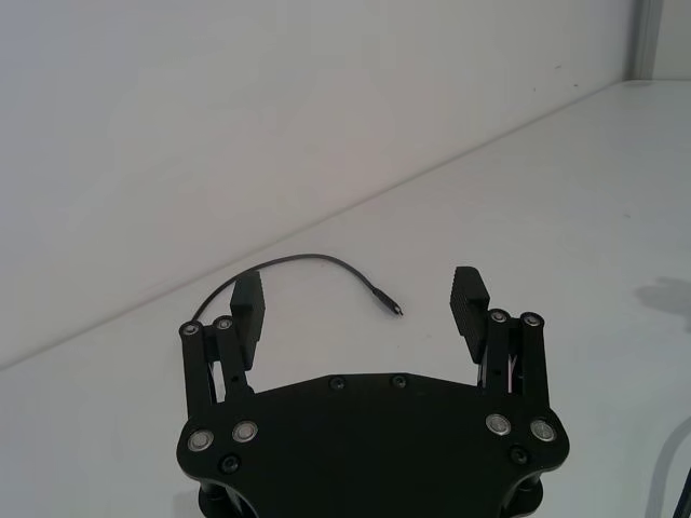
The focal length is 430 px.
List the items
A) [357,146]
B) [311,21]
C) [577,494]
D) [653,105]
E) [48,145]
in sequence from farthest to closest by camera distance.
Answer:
[653,105] → [357,146] → [311,21] → [48,145] → [577,494]

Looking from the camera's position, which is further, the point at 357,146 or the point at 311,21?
the point at 357,146

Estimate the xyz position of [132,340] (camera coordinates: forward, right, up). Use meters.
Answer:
(0.409, -0.205, -0.077)

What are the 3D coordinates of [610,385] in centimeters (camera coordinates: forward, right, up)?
(26.9, 17.0, -8.0)

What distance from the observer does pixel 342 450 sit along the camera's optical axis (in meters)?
0.10

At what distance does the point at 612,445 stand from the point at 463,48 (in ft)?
1.72

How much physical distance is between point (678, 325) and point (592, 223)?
0.16m

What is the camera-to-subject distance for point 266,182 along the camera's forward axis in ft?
1.59

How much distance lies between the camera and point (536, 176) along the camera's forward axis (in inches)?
22.31

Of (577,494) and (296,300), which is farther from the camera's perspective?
(296,300)

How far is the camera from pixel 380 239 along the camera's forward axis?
48.7cm

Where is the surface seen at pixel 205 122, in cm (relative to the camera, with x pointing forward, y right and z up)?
(41.7, -13.7, 13.6)

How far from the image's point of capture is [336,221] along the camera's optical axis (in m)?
0.53

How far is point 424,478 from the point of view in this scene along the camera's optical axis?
0.290ft

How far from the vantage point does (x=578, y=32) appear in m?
0.73

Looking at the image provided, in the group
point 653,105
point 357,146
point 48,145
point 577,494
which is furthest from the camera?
point 653,105

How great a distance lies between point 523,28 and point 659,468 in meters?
0.64

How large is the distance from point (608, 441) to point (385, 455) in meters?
0.21

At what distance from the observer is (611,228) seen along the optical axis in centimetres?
43.3

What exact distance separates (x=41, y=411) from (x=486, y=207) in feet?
1.60

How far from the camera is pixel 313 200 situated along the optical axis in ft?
1.75

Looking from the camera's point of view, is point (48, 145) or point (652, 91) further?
point (652, 91)

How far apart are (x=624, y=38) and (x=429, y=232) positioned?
2.319 ft
